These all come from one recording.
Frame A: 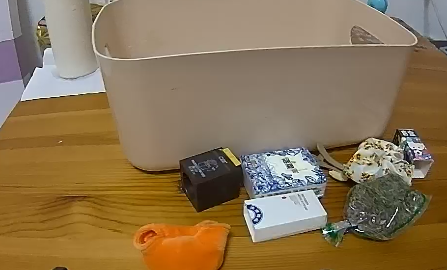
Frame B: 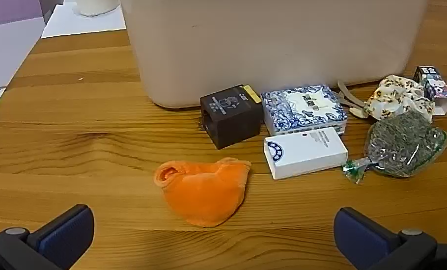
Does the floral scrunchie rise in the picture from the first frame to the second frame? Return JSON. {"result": "yes"}
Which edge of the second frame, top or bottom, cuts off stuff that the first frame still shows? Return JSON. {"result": "top"}
